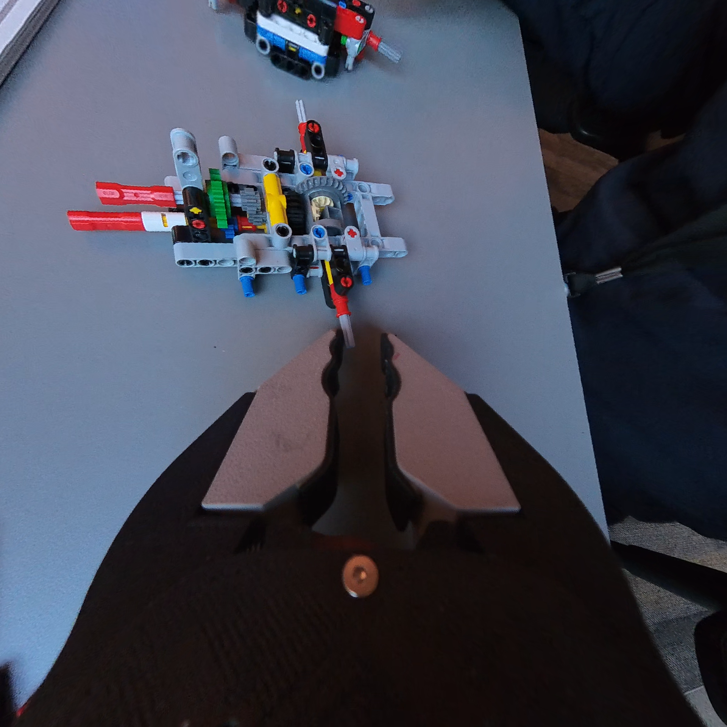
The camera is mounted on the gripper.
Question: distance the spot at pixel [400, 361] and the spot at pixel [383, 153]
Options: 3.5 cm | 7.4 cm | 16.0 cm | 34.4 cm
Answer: 16.0 cm

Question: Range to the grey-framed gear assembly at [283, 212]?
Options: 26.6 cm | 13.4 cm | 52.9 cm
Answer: 13.4 cm

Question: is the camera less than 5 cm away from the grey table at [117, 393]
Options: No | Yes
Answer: No

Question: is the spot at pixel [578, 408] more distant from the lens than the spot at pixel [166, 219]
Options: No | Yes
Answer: Yes

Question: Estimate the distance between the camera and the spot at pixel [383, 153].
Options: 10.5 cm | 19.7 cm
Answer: 19.7 cm

